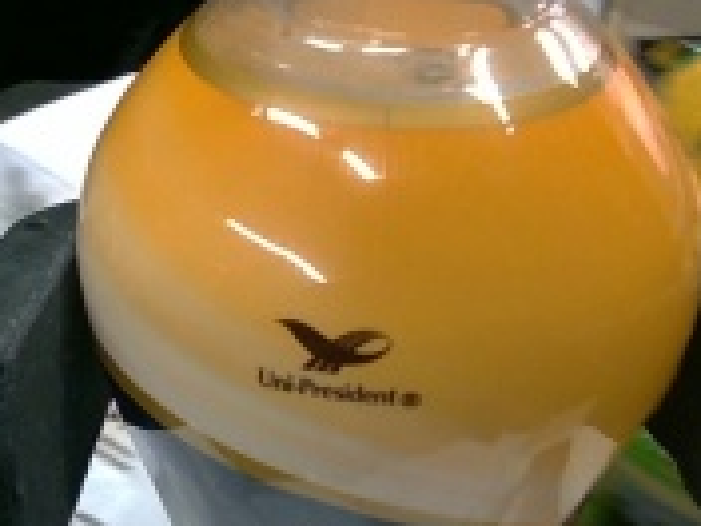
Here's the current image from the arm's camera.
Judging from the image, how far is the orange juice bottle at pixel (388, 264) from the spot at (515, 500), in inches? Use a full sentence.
A straight line from the orange juice bottle at pixel (388, 264) to the spot at (515, 500) would be 1.0 in long.
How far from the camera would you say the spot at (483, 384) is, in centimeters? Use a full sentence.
From the lens, the spot at (483, 384) is about 6.8 cm away.
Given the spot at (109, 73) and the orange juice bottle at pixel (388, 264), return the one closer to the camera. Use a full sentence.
Comparing how far the spot at (109, 73) and the orange juice bottle at pixel (388, 264) are from the camera, the nearer is the orange juice bottle at pixel (388, 264).
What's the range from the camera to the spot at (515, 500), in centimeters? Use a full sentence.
From the lens, the spot at (515, 500) is about 7.7 cm away.
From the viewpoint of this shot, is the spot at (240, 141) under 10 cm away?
yes
